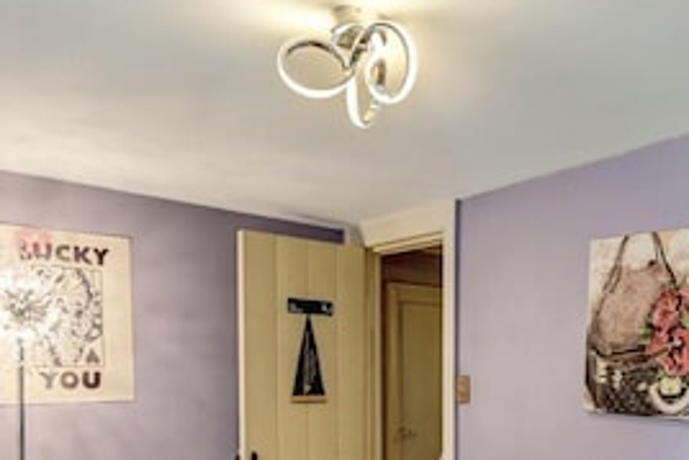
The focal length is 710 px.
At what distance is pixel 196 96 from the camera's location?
2372mm

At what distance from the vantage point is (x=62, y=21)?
193cm

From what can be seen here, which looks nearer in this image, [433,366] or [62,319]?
[62,319]

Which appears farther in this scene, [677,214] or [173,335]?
[173,335]

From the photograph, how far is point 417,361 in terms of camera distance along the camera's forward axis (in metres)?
4.50

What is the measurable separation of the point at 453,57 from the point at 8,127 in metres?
1.63

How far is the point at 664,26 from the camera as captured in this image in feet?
5.58

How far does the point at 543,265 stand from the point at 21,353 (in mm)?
2092

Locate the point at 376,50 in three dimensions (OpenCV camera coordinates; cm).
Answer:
(9, -41, 178)

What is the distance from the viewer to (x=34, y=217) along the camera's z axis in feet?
11.1

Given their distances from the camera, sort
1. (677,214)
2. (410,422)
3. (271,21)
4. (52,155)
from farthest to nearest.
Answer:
(410,422) → (52,155) → (677,214) → (271,21)

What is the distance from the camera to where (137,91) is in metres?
2.35

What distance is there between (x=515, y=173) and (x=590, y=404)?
3.35 ft

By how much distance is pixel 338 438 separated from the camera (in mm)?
3685

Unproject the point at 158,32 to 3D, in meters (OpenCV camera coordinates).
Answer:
(-0.43, -0.46, 1.95)

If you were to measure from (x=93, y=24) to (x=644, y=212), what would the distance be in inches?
71.2

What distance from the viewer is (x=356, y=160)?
295cm

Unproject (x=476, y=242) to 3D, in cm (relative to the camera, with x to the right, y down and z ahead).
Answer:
(63, 7, 328)

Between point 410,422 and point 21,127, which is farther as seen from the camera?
point 410,422

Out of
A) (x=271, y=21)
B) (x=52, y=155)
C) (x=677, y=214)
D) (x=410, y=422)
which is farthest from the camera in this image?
(x=410, y=422)

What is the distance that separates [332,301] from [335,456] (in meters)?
0.81

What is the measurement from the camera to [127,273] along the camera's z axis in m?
3.54

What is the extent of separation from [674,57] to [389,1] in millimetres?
777
